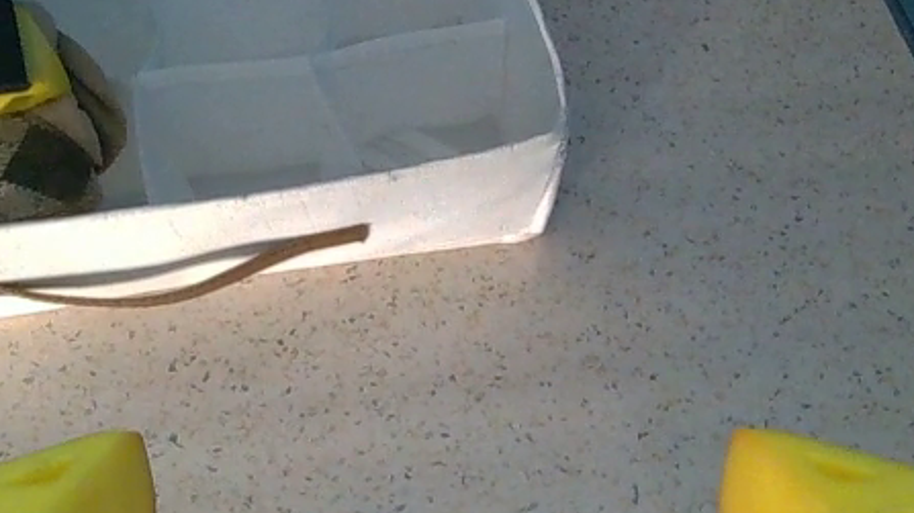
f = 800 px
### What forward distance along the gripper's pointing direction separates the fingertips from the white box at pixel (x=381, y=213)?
Something like 199 millimeters.

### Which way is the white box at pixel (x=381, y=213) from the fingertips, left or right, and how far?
For the white box at pixel (x=381, y=213): 19 millimeters left.

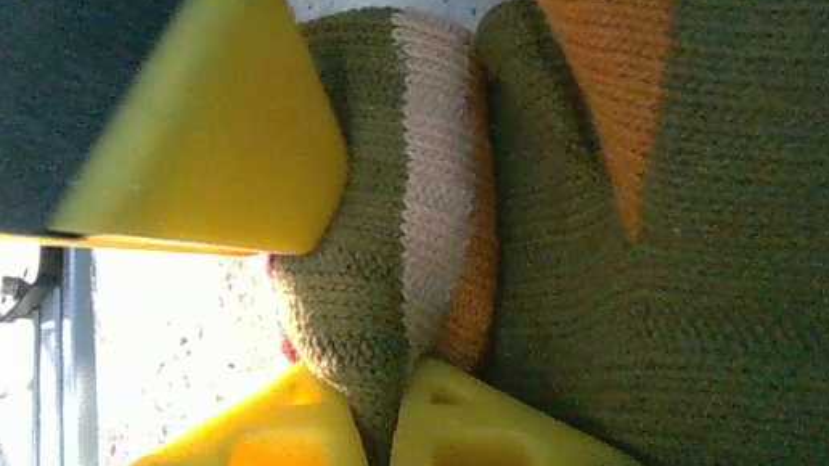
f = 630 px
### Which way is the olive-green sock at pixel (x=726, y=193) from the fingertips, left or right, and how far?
For the olive-green sock at pixel (x=726, y=193): 39 millimeters right.

